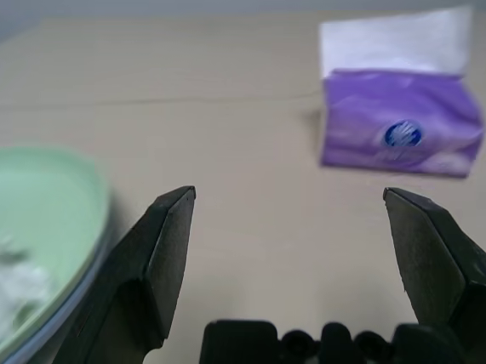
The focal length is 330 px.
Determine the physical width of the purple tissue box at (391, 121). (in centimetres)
8.2 centimetres.
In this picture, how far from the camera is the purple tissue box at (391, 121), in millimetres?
249 millimetres.
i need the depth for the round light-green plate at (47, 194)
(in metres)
0.223 metres.
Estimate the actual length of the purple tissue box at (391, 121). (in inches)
4.6 inches.
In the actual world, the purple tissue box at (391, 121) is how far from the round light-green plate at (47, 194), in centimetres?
25.0 centimetres.
